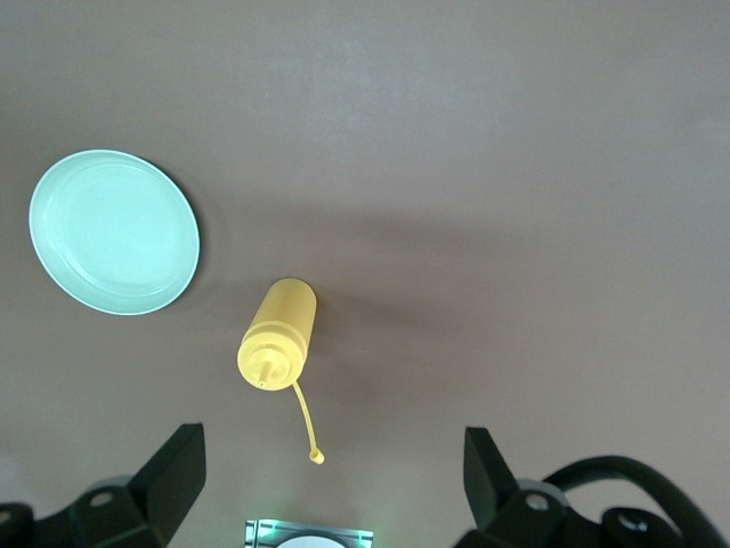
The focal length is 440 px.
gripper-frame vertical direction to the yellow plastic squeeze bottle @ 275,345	Down
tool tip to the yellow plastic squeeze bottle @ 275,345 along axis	23.7 centimeters
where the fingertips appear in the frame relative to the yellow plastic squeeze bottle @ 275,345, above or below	Below
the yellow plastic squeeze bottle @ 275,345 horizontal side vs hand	Left
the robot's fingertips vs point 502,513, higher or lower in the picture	Higher
